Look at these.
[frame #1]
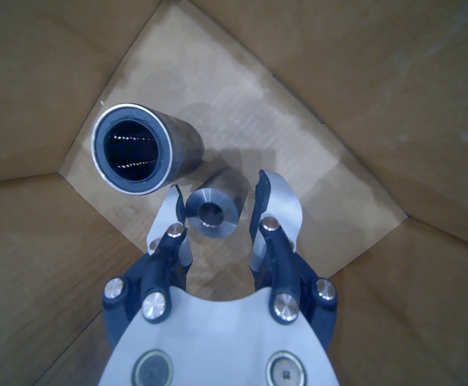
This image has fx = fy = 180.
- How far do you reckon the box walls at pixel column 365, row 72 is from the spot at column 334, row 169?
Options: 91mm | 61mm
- 91mm
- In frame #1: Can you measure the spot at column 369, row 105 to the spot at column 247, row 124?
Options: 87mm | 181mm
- 87mm
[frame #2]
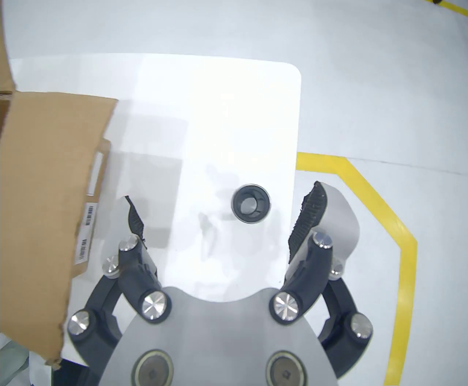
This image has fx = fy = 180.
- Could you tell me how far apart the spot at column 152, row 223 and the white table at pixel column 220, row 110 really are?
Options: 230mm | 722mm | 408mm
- 230mm
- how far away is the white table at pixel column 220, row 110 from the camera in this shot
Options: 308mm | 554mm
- 308mm
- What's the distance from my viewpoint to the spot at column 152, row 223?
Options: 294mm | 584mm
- 294mm
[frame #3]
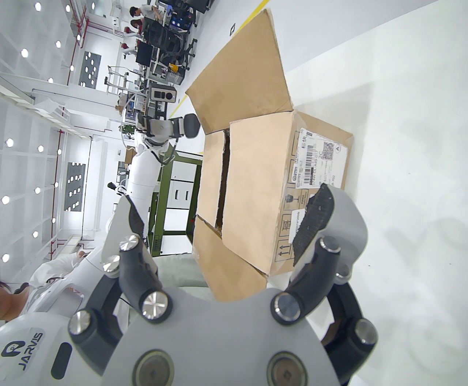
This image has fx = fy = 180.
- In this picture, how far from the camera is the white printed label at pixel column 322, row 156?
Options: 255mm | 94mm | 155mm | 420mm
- 255mm
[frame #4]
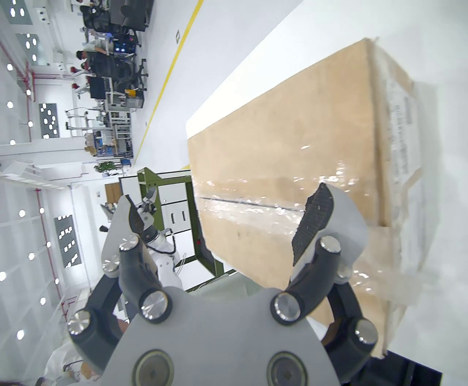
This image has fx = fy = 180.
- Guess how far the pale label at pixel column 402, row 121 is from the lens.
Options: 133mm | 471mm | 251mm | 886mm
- 133mm
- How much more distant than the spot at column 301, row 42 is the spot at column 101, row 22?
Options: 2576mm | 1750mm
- 2576mm
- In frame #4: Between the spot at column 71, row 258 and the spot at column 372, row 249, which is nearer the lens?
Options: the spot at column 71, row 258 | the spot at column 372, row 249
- the spot at column 372, row 249
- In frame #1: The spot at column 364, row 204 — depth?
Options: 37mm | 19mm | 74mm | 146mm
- 146mm
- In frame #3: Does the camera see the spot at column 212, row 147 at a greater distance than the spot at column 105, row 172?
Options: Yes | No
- No
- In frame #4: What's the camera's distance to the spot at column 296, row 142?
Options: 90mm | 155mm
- 155mm
